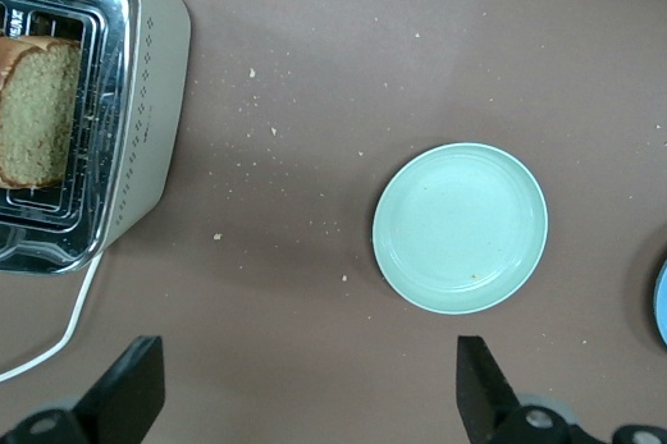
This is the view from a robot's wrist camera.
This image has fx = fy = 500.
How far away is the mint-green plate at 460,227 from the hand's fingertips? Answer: Roughly 430 millimeters.
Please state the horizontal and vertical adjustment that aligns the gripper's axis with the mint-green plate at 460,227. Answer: Right by 144 millimeters, down by 54 millimeters.
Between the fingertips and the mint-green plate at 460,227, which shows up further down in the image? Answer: The fingertips.
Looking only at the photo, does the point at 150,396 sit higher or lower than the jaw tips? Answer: Lower.
